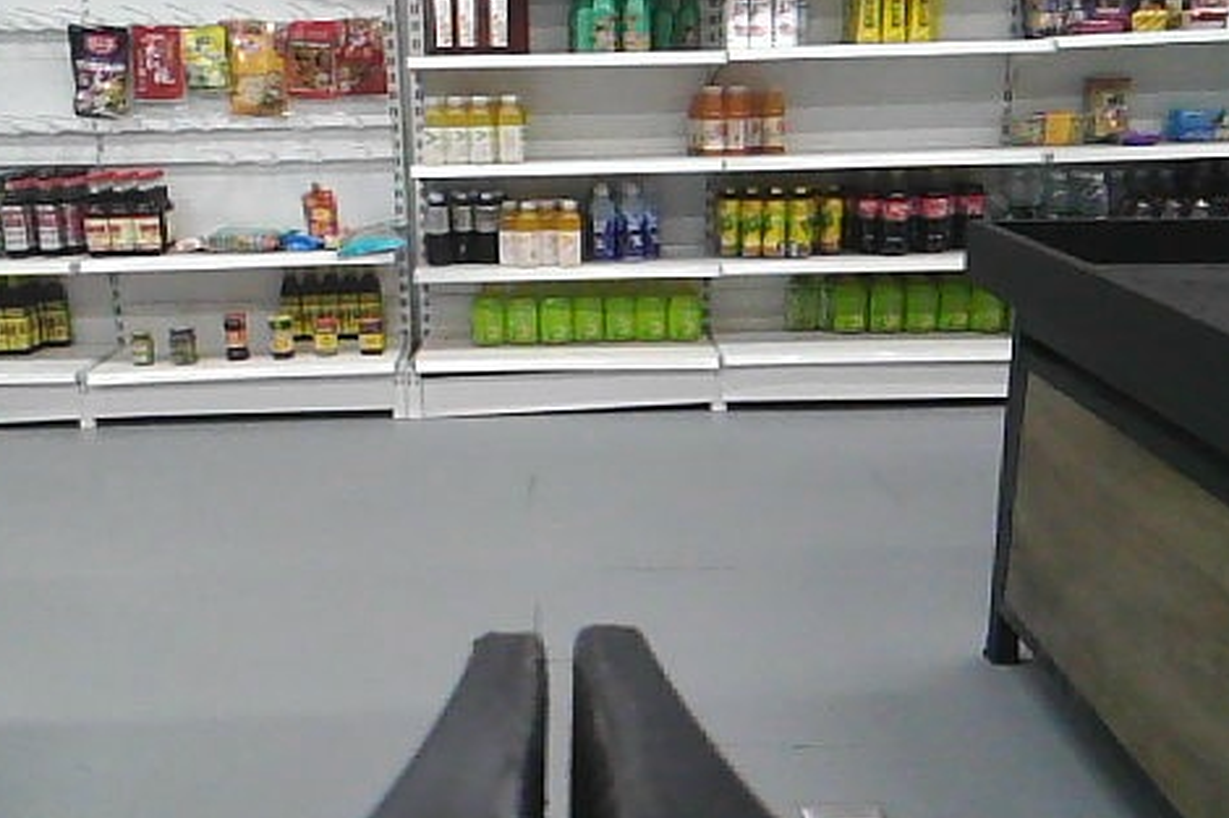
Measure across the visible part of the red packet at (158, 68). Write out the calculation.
Actual span: about 20.9 cm
Opposite edges: (158, 27), (158, 100)
Span in pixels = 100 - 27 = 73 px
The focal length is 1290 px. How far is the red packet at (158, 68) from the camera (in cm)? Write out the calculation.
Depth = focal length * actual span / span in pixels = 1290 * 20.9 / 73 = 369.3 cm
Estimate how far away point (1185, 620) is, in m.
1.54
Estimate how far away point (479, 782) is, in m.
0.09
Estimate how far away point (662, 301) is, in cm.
383.3
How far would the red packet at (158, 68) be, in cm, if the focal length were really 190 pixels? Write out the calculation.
Depth = focal length * actual span / span in pixels = 190 * 20.9 / 73 = 54.4 cm
